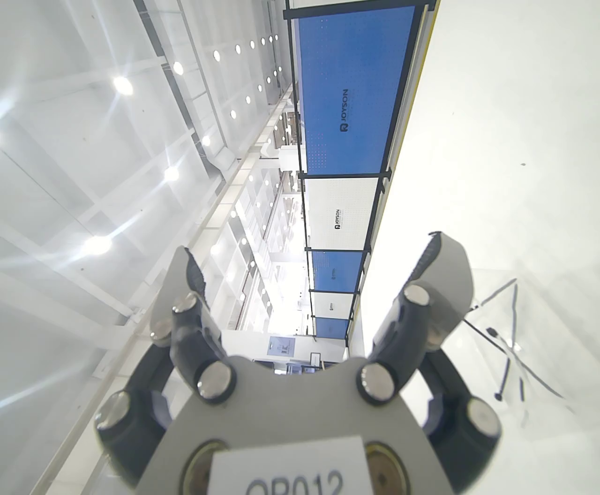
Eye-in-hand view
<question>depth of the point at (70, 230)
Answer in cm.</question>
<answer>255.7 centimeters</answer>
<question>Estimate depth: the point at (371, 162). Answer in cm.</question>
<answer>243.3 centimeters</answer>
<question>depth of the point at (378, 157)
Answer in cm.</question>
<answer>239.0 centimeters</answer>
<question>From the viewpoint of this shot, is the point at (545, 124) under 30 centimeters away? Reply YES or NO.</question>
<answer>YES</answer>
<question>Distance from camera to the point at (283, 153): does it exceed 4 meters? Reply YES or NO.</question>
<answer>YES</answer>
